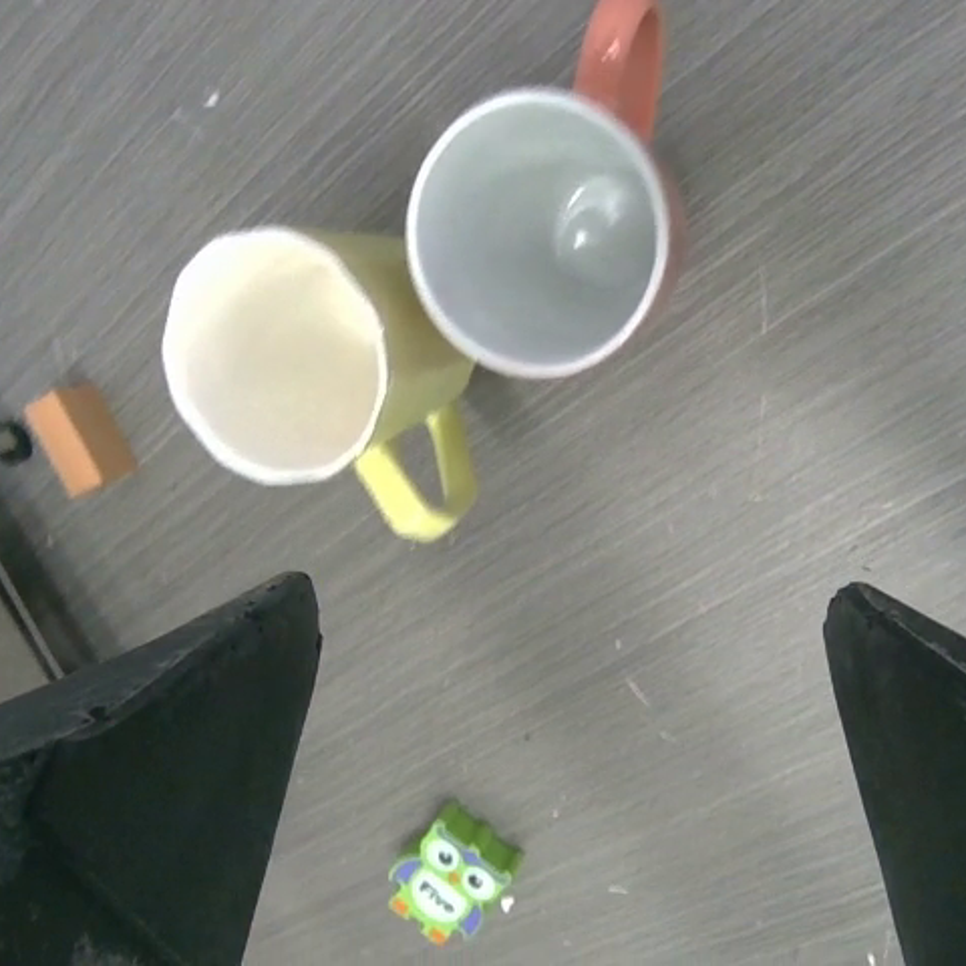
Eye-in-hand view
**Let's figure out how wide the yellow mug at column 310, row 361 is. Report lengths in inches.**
4.1 in

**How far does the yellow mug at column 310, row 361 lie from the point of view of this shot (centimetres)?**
31.9 cm

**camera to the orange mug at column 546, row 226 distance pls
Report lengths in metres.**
0.346 m

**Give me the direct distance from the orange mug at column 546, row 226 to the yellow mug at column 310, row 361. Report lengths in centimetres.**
10.6 cm

